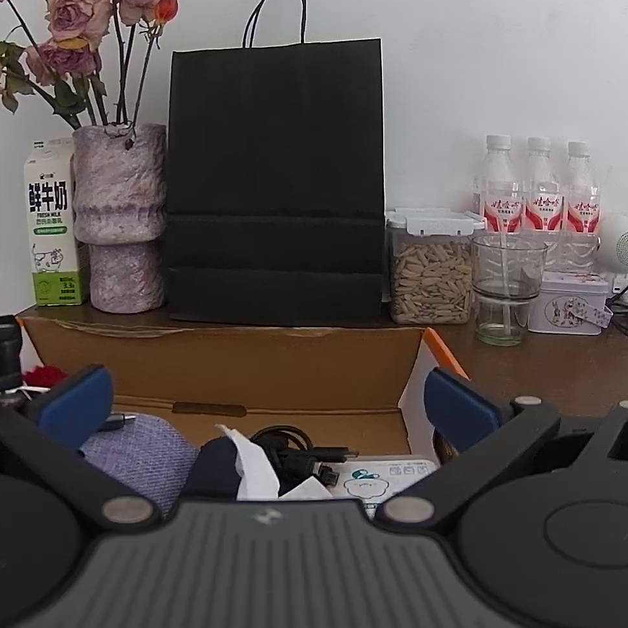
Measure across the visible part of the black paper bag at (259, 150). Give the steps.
True size: about 24.7 cm
Opposite edges: (168, 148), (382, 153)
Size in the image = sqrt((382 - 168)^2 + (153 - 148)^2) = 214 px
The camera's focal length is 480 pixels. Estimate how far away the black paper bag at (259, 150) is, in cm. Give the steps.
Depth = focal length * true size / size in the image = 480 * 24.7 / 214 = 55.4 cm
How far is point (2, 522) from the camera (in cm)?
4.7
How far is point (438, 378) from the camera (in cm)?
12.1
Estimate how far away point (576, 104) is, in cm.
55.0
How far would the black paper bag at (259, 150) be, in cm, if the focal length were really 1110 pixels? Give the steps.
Depth = focal length * true size / size in the image = 1110 * 24.7 / 214 = 128.1 cm
